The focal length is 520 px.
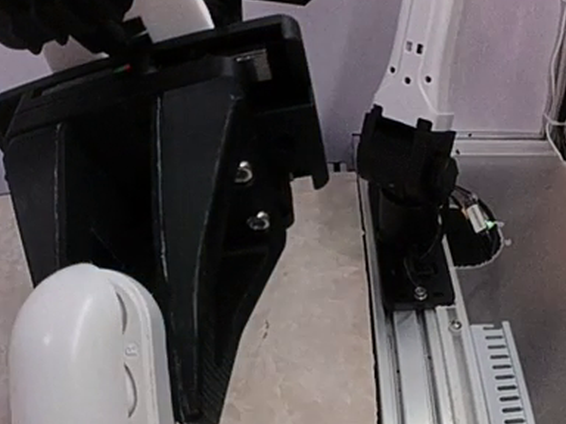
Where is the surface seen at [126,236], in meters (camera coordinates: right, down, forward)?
(-0.045, 0.007, 0.145)

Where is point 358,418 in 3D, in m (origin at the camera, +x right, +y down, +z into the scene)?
(0.062, 0.165, 0.392)

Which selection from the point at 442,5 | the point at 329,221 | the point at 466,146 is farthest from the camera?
the point at 466,146

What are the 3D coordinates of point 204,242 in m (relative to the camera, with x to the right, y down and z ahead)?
(-0.017, 0.006, 0.110)

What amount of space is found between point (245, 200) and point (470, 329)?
0.372 m

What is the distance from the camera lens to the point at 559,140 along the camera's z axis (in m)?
0.659

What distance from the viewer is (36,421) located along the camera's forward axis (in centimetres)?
7.5

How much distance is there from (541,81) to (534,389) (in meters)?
0.440

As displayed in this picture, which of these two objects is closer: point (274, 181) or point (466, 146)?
point (274, 181)

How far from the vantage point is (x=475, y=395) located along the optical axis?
1.292 ft

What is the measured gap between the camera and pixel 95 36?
11.8 cm

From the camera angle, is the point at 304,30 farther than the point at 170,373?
Yes

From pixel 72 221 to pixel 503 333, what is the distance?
0.421 metres

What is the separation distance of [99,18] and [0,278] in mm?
555

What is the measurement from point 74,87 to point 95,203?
1.35 inches

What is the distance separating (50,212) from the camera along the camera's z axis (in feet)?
0.386

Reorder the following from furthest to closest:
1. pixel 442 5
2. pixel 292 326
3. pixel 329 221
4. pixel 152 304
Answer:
pixel 329 221 > pixel 292 326 > pixel 442 5 > pixel 152 304

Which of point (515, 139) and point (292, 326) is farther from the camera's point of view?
point (515, 139)

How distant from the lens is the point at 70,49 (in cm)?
14.1

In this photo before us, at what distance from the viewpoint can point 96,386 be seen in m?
0.081

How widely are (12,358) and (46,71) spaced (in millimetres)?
683

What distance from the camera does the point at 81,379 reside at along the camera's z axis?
0.262 ft

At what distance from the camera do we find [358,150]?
1.514 ft
